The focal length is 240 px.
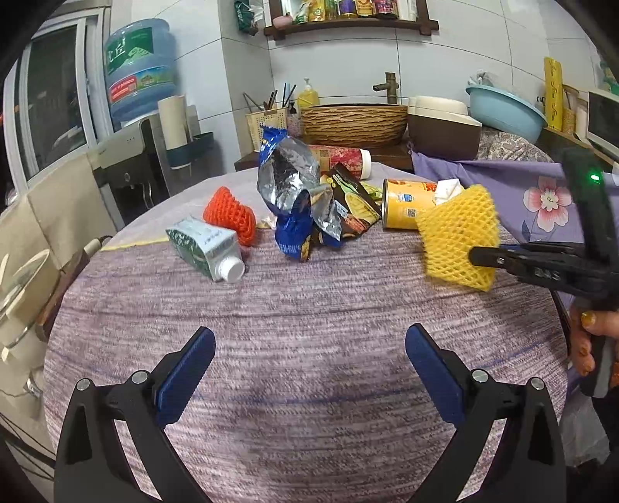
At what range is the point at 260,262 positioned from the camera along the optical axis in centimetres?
28.3

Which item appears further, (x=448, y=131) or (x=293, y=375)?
(x=448, y=131)

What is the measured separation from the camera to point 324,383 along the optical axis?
16.2 cm

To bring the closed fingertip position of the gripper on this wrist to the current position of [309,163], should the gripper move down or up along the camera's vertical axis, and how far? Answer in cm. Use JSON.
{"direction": "up", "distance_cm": 13.2}

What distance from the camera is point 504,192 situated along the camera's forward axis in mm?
487

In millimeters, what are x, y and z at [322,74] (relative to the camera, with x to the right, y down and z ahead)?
(55, -842, 841)

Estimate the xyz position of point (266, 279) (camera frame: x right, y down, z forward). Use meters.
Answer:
(-0.049, 0.021, 0.259)

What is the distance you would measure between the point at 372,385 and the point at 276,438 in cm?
8.1

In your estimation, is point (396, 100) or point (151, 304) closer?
point (151, 304)

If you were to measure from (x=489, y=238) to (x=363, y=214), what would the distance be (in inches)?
6.96

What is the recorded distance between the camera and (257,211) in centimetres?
38.6

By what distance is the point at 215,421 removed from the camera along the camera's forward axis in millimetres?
137

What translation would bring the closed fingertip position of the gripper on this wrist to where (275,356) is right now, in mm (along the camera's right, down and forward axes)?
(-28, 45, 53)

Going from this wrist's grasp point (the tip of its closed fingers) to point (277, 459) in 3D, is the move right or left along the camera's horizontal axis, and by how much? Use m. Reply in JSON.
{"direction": "left", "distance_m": 0.022}

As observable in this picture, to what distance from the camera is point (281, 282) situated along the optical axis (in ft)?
0.829

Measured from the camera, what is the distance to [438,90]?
0.746 meters

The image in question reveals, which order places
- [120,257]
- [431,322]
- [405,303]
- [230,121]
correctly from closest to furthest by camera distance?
[431,322] → [405,303] → [120,257] → [230,121]

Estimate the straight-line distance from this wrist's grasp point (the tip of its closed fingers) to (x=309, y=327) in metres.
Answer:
0.078

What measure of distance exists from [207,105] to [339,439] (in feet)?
3.164

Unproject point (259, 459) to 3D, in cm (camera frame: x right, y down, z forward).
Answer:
(-3.5, 13.5, 11.6)

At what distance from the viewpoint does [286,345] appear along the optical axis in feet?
0.629

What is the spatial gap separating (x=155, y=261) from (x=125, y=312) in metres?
0.102

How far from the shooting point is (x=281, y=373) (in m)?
0.171

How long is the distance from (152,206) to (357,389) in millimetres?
830

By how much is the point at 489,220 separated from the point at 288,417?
243mm

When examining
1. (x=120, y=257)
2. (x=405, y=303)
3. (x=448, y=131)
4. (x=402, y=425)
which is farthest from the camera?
(x=448, y=131)
